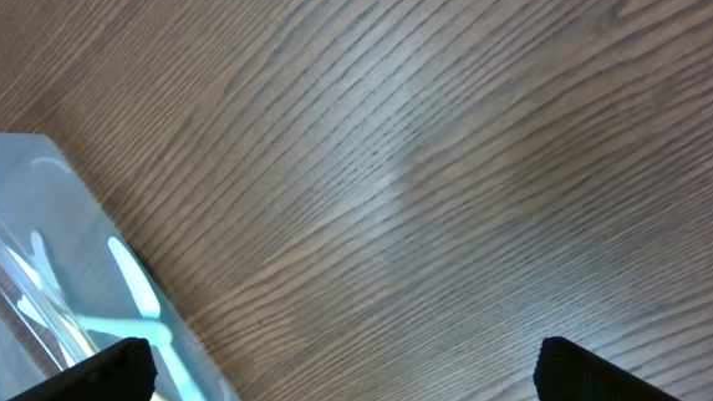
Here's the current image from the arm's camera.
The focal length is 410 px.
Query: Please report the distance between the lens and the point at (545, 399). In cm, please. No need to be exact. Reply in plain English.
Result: From where the picture was taken, the point at (545, 399) is about 9 centimeters away.
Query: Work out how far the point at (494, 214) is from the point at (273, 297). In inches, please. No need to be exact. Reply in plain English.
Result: distance from the point at (494, 214) to the point at (273, 297) is roughly 7 inches
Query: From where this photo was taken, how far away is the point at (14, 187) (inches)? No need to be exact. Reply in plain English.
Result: Along the camera's viewing axis, the point at (14, 187) is 13 inches out.
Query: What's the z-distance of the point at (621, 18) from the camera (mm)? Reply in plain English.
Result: The camera sees the point at (621, 18) at a depth of 223 millimeters.
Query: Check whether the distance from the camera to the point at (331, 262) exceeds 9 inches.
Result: yes
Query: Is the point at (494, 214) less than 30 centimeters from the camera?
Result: yes
